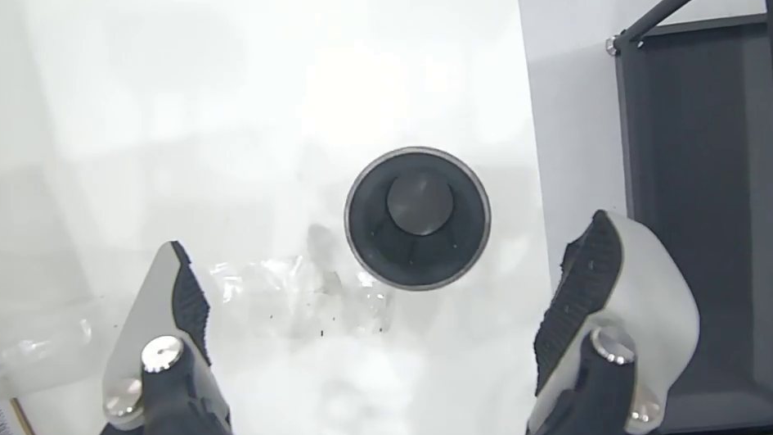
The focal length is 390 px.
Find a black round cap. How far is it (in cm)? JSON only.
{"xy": [418, 229], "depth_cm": 15.0}
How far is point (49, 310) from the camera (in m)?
0.25
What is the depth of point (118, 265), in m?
0.23
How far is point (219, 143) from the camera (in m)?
0.21
